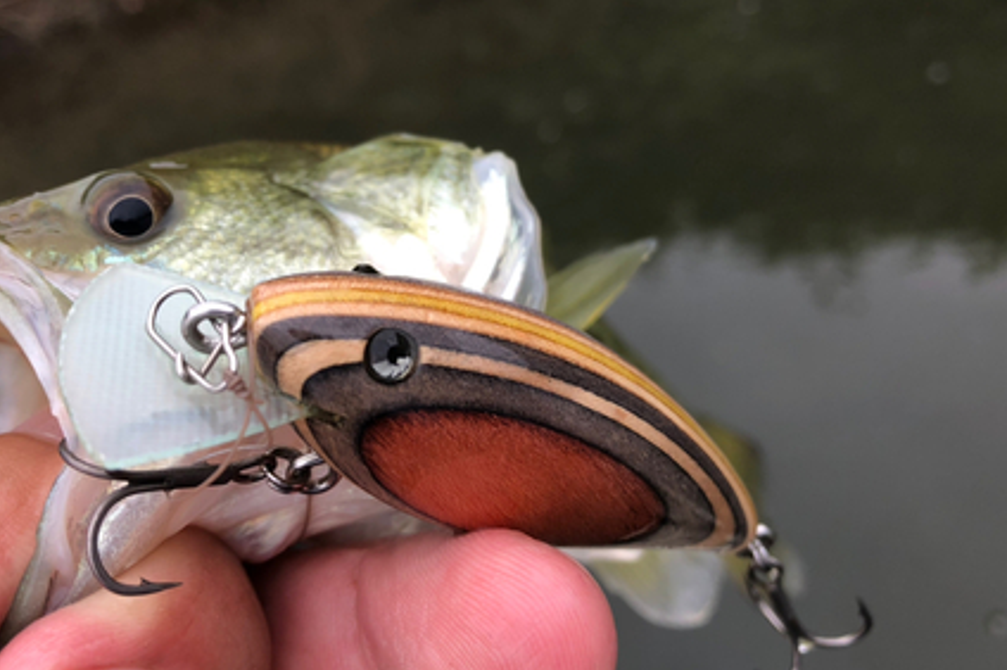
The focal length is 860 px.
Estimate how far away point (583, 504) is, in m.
0.09
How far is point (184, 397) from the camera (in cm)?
7.8
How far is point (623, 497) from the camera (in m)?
0.09
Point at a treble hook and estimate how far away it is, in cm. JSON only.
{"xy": [186, 481], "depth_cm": 8.1}
